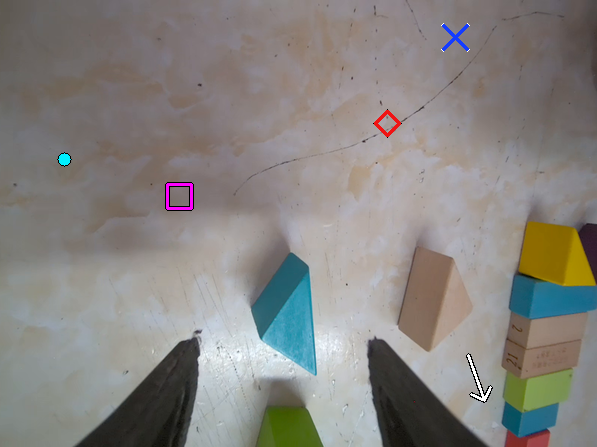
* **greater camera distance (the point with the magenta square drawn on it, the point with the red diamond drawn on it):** The point with the red diamond drawn on it.
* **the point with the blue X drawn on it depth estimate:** 0.173 meters.
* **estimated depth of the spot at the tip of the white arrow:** 0.240 meters.
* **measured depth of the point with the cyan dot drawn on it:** 0.104 meters.
